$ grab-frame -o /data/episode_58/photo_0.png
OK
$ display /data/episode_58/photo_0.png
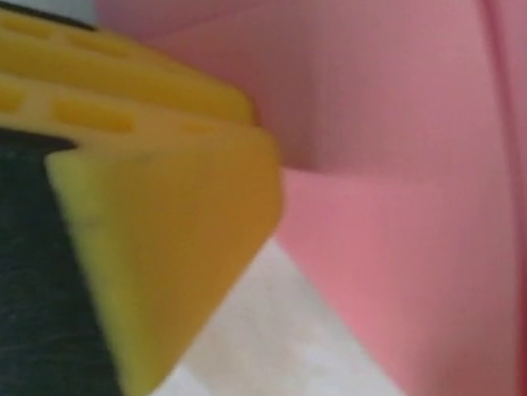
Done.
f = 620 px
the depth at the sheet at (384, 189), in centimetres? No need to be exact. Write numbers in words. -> ten centimetres
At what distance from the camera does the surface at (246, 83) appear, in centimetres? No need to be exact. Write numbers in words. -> eleven centimetres
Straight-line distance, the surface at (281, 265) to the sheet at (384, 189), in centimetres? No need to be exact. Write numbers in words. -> three centimetres
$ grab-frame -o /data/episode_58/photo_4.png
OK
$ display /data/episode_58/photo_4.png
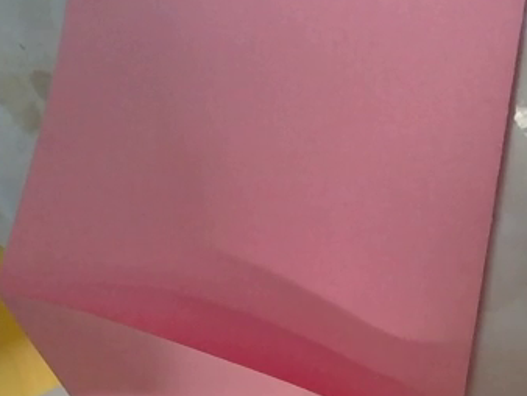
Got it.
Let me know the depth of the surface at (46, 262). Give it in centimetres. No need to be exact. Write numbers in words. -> fourteen centimetres
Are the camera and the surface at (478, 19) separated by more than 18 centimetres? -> no
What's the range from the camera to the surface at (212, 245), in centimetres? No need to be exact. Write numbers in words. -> twelve centimetres
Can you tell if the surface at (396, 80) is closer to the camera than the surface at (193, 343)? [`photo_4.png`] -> yes
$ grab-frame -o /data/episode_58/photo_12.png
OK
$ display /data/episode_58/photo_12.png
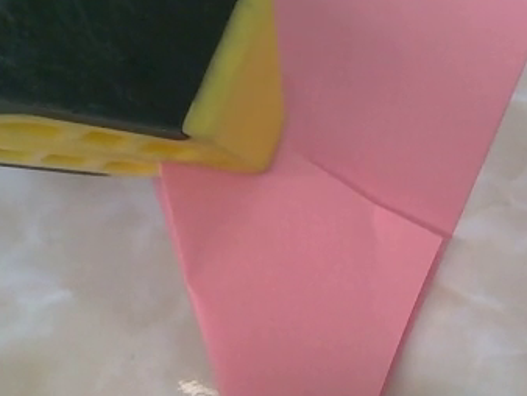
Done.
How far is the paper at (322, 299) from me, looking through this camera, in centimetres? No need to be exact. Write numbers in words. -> sixteen centimetres
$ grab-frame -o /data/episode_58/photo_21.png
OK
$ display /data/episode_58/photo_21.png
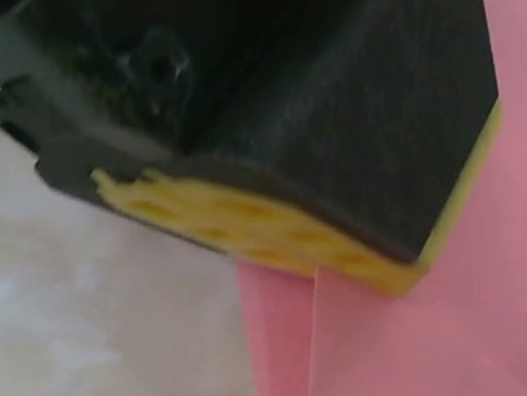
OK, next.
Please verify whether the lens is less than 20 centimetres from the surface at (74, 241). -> yes
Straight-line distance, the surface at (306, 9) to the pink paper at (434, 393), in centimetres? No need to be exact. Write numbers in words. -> ten centimetres
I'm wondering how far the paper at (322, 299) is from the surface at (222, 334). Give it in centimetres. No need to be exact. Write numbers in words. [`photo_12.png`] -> three centimetres
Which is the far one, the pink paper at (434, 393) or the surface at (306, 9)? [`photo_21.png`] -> the pink paper at (434, 393)
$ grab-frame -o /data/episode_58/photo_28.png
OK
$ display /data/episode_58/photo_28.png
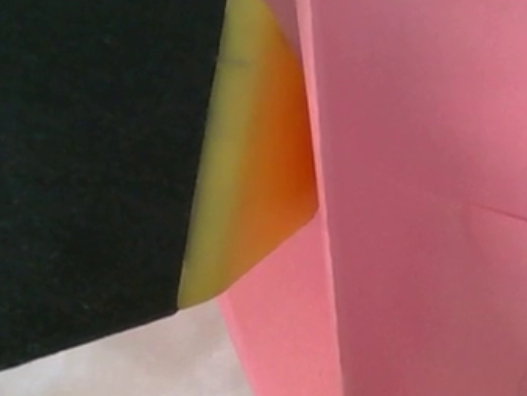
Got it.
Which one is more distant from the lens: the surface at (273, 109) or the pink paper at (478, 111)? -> the pink paper at (478, 111)
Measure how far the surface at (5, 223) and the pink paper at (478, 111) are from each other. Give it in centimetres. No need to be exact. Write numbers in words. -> eight centimetres
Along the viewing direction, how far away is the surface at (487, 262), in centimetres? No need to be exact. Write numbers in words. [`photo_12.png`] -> fifteen centimetres
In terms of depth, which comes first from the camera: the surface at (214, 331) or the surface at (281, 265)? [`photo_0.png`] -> the surface at (281, 265)
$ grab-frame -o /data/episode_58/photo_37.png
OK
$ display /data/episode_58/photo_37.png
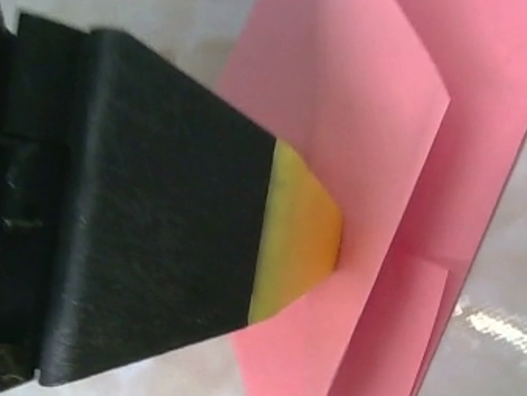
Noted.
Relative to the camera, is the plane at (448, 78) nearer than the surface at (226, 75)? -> yes
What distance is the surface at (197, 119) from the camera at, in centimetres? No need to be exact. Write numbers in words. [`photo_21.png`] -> seven centimetres
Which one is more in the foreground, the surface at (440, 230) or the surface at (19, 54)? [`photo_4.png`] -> the surface at (440, 230)
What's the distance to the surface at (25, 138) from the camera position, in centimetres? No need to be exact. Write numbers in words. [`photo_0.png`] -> seven centimetres
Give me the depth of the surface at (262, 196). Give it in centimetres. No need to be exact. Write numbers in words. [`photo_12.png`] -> eighteen centimetres
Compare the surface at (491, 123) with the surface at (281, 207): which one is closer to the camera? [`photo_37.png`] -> the surface at (281, 207)
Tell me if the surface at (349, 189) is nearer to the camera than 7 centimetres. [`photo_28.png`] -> no
